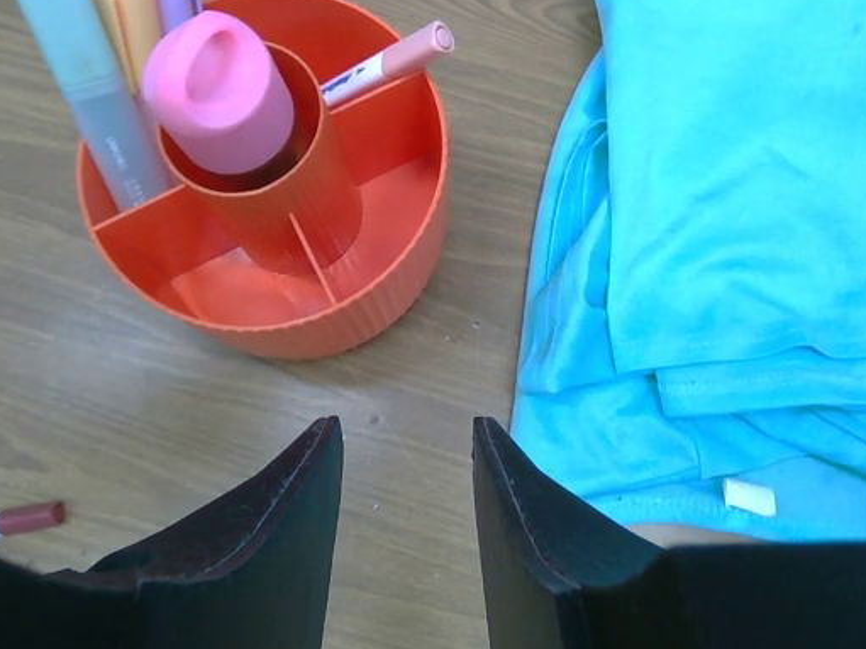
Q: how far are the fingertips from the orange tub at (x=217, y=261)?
approx. 21.3 centimeters

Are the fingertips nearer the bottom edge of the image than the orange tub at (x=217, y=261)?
yes

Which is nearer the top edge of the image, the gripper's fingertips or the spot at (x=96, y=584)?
the gripper's fingertips

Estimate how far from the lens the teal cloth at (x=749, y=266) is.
approx. 32.7 centimeters

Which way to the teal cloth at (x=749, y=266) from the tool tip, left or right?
right

